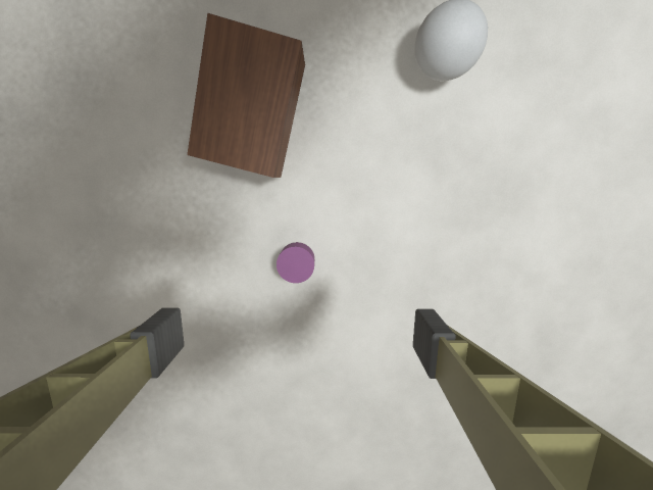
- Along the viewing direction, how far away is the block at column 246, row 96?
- Maybe 16.4 cm.
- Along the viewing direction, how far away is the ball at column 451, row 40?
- Maybe 15.6 cm.
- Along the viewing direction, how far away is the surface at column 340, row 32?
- Maybe 18.8 cm.
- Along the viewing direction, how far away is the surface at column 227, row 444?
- Maybe 26.0 cm.
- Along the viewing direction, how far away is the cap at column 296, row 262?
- Maybe 20.7 cm.
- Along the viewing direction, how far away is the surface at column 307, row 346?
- Maybe 23.9 cm.
